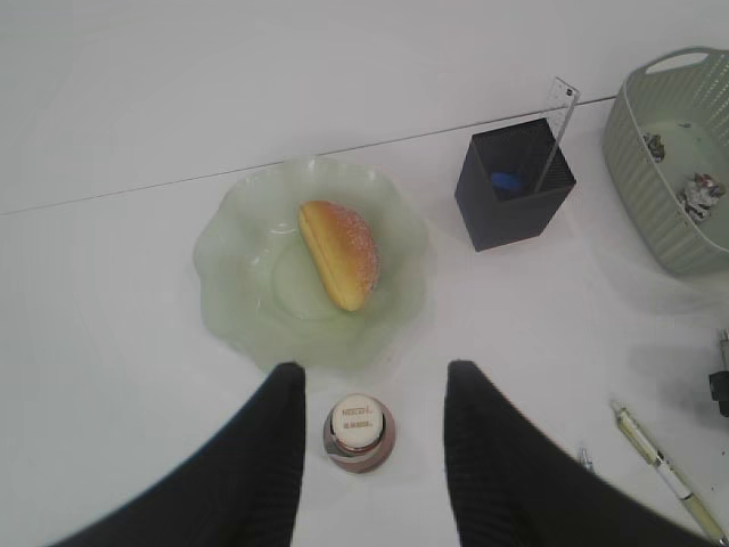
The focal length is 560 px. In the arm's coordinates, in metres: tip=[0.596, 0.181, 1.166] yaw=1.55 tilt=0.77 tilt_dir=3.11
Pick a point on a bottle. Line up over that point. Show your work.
Bottle: pixel (359, 431)
Where the gripper would land: (366, 467)
Error right in the picture ~ -0.004 m
Error up in the picture ~ 0.018 m
Picture right, in the arm's axes = (cos(yaw), sin(yaw)) = (cos(1.55), sin(1.55)) = (0.021, 1.000)
Picture up, in the arm's axes = (-sin(yaw), cos(yaw)) = (-1.000, 0.021)
Move = error right * picture right + error up * picture up = -0.004 * (0.021, 1.000) + 0.018 * (-1.000, 0.021) = (-0.018, -0.004) m
New position = tip + move = (0.596, 0.181) + (-0.018, -0.004) = (0.578, 0.177) m
Length of the move = sqrt((-0.018)**2 + (-0.004)**2) = 0.018 m
Lined up already (within 0.02 m)? 0.018 < 0.02, so yes
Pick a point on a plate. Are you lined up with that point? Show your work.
Plate: pixel (234, 275)
Where the gripper would land: (366, 467)
Error right in the picture ~ -0.126 m
Error up in the picture ~ 0.172 m
Picture right, in the arm's axes = (cos(yaw), sin(yaw)) = (cos(1.55), sin(1.55)) = (0.021, 1.000)
Picture up, in the arm's axes = (-sin(yaw), cos(yaw)) = (-1.000, 0.021)
Move = error right * picture right + error up * picture up = -0.126 * (0.021, 1.000) + 0.172 * (-1.000, 0.021) = (-0.175, -0.122) m
New position = tip + move = (0.596, 0.181) + (-0.175, -0.122) = (0.421, 0.059) m
Length of the move = sqrt((-0.175)**2 + (-0.122)**2) = 0.213 m
Lined up (within 0.02 m)? 0.213 >= 0.02, so no
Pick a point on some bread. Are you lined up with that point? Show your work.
Bread: pixel (338, 254)
Where the gripper would land: (366, 467)
Error right in the picture ~ -0.025 m
Error up in the picture ~ 0.181 m
Picture right, in the arm's axes = (cos(yaw), sin(yaw)) = (cos(1.55), sin(1.55)) = (0.021, 1.000)
Picture up, in the arm's axes = (-sin(yaw), cos(yaw)) = (-1.000, 0.021)
Move = error right * picture right + error up * picture up = -0.025 * (0.021, 1.000) + 0.181 * (-1.000, 0.021) = (-0.182, -0.021) m
New position = tip + move = (0.596, 0.181) + (-0.182, -0.021) = (0.414, 0.160) m
Length of the move = sqrt((-0.182)**2 + (-0.021)**2) = 0.183 m
Lined up (within 0.02 m)? 0.183 >= 0.02, so no
